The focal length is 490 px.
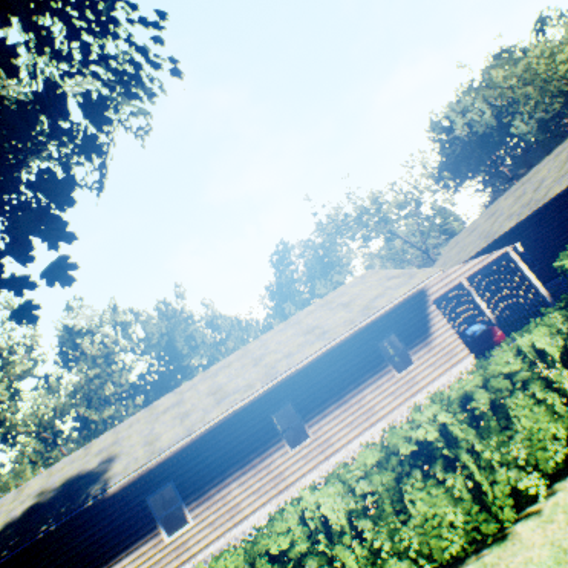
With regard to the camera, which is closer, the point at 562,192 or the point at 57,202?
the point at 57,202

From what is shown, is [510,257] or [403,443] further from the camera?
[510,257]

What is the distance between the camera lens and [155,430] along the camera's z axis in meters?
19.6

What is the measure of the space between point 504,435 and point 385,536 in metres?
2.68

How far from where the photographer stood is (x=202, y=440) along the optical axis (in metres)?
18.6

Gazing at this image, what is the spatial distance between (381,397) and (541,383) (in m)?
10.4

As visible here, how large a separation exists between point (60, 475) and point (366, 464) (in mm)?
16001

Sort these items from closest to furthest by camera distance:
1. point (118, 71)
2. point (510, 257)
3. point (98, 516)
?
point (118, 71), point (98, 516), point (510, 257)

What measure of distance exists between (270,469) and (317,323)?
242 inches

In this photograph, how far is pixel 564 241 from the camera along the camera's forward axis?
24215 mm

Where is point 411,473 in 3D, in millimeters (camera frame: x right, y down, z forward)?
(2216, 3263, 9152)

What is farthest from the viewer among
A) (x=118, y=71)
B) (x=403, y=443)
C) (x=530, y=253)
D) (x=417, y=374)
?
(x=530, y=253)

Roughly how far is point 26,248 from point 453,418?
332 inches

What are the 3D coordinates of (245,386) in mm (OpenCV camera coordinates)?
(-1454, 3716, 18898)

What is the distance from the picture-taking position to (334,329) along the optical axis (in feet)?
64.6

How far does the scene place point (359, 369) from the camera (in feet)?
65.0

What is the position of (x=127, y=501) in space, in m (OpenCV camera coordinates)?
(-5.40, 7.34, 17.84)

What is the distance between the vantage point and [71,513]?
16.5 meters

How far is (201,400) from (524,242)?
18825mm

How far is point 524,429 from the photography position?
30.5 ft

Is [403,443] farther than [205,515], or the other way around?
[205,515]

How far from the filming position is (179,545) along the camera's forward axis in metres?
17.7

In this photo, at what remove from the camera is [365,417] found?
19.4 meters
